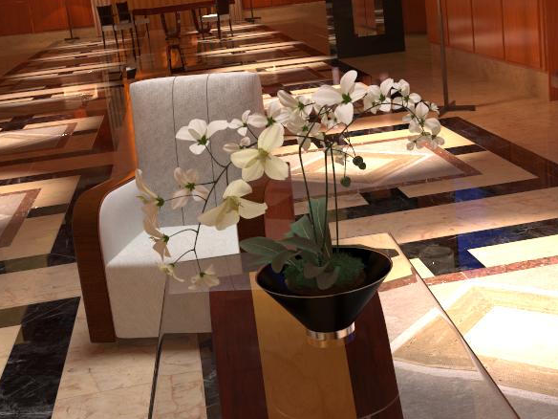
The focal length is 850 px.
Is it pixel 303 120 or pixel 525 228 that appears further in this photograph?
pixel 525 228

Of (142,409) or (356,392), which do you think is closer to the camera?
(356,392)

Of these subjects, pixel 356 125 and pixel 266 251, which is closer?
pixel 266 251

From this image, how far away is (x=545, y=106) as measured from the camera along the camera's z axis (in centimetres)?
689

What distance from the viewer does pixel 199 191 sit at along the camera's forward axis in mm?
2040

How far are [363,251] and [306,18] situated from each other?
61.7 ft

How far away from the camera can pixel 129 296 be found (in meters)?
3.24

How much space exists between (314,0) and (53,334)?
2023cm

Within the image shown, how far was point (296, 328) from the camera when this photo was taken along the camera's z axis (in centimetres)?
215

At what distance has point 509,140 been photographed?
590cm

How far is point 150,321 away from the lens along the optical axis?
326cm

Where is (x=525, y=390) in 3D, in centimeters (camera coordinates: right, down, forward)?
(77, 57, 267)

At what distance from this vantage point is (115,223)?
3.30 m

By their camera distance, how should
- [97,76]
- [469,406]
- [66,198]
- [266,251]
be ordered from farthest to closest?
[97,76] > [66,198] > [266,251] > [469,406]

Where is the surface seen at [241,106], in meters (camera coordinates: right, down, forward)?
(-0.15, -0.42, 3.42)

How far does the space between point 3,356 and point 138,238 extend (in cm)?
68

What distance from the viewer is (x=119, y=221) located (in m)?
3.34

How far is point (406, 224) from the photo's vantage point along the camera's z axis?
173 inches

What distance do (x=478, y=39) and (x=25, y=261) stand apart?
215 inches

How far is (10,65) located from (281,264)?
15489 millimetres

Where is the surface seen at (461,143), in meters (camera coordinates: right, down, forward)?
(1.30, -0.47, 5.96)

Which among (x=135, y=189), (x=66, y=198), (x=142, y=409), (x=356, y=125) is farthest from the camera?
(x=356, y=125)

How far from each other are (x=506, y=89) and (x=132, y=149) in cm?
352
